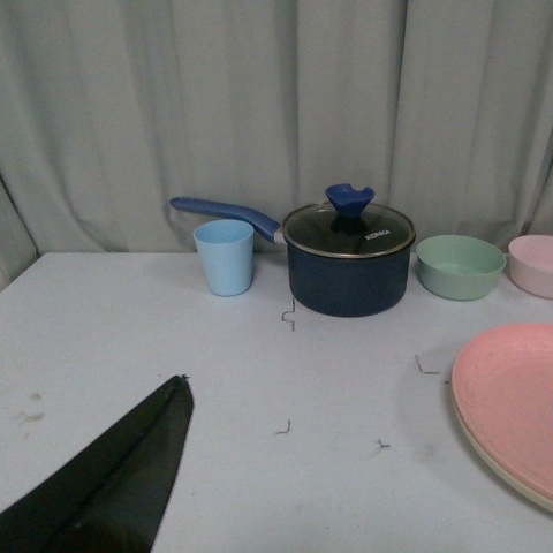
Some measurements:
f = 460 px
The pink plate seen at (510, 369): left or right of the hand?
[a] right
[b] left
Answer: [a] right
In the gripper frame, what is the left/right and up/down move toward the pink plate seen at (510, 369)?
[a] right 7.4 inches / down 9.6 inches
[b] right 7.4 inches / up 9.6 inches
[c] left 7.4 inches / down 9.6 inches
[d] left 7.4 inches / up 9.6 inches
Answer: [a] right 7.4 inches / down 9.6 inches
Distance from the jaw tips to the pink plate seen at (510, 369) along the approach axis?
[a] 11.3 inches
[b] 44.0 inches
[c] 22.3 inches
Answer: [a] 11.3 inches
